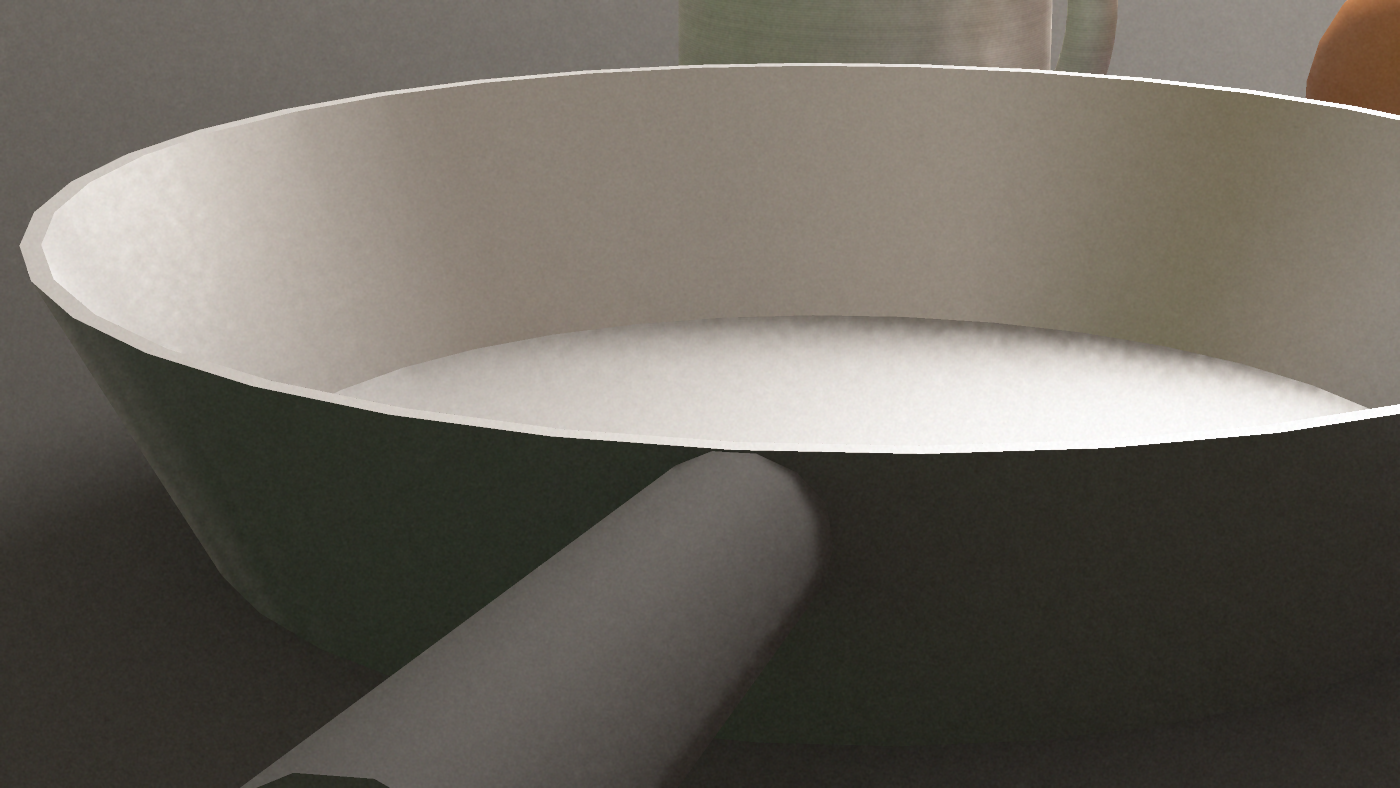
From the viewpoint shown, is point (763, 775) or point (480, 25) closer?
point (763, 775)

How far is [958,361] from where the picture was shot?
20.89 inches

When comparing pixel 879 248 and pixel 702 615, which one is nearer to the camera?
pixel 702 615

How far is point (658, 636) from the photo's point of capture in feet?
0.819

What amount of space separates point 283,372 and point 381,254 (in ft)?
0.123

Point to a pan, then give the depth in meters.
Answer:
(765, 327), 0.552 meters

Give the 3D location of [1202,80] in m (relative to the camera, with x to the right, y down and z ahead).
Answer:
(0.129, -0.081, 0.800)

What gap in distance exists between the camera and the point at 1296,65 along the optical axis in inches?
32.32

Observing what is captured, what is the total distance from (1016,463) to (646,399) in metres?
0.168

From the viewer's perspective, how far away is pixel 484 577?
37.4 centimetres

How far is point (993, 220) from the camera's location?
1.837ft

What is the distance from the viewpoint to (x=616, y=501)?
0.356m

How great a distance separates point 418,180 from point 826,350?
0.077m

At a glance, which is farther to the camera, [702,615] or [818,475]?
[818,475]

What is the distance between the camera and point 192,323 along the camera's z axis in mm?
485

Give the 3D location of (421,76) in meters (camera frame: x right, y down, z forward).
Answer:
(-0.072, -0.082, 0.805)

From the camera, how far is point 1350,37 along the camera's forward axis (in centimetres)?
59.2

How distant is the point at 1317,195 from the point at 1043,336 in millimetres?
53
